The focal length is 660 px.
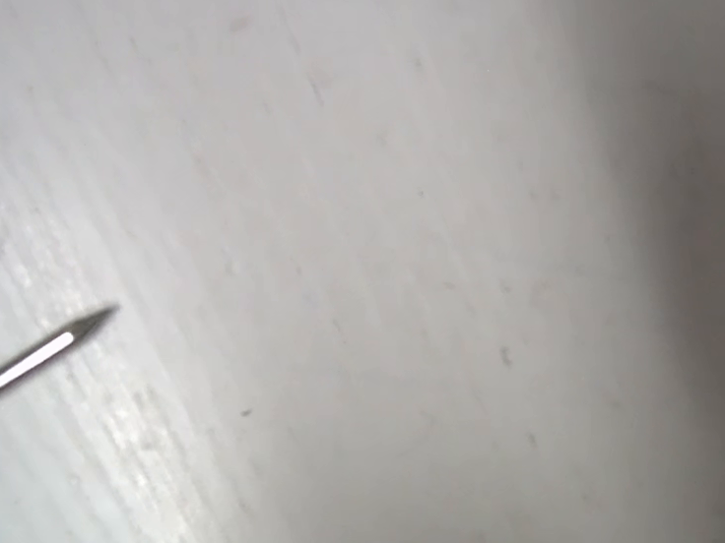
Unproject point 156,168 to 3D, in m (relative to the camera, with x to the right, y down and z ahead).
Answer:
(-0.023, -0.010, 0.077)

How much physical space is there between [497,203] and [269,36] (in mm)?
30

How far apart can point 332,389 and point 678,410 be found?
0.040 metres

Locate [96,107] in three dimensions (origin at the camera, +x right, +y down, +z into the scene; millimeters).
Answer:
(-30, -17, 77)

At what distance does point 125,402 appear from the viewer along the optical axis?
0.256ft

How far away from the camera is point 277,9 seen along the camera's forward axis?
76mm

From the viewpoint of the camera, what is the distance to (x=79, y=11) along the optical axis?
76 mm

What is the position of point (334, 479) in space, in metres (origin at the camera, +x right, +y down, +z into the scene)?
(-0.003, 0.023, 0.077)

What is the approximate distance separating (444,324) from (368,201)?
1.6cm

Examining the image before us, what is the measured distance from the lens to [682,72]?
0.245 feet

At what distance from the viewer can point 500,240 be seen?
7.6cm

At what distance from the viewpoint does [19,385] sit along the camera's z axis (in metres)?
0.078

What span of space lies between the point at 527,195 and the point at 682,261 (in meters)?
0.019

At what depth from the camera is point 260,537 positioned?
3.04 inches

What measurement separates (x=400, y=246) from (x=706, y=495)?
0.149ft

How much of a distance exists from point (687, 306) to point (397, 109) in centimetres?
3.9

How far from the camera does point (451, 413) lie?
77mm

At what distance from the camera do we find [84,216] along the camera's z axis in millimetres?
77
